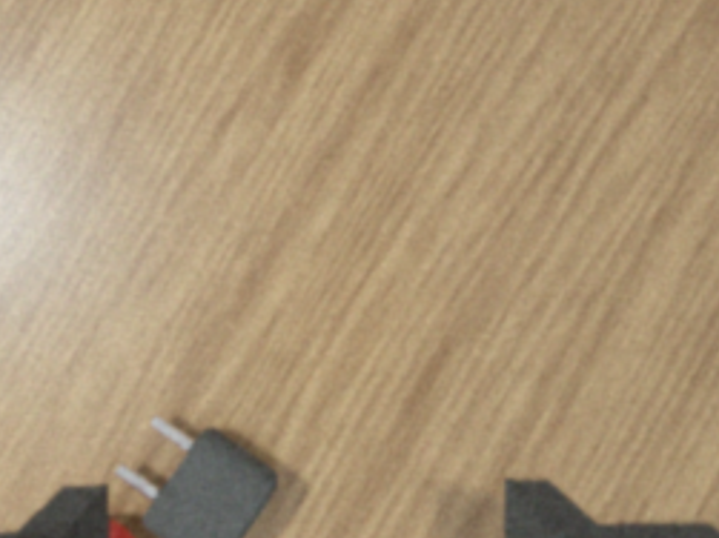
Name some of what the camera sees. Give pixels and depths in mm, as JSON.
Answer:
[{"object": "plug", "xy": [204, 496], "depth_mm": 227}]

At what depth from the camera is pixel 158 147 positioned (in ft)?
0.807

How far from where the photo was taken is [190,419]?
9.66 inches

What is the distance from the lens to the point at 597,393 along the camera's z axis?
0.848ft

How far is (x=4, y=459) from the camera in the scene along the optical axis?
0.239 meters

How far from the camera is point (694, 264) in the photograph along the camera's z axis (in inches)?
10.34

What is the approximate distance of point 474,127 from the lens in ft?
0.841

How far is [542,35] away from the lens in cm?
25.9

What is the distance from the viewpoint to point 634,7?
26.3 cm
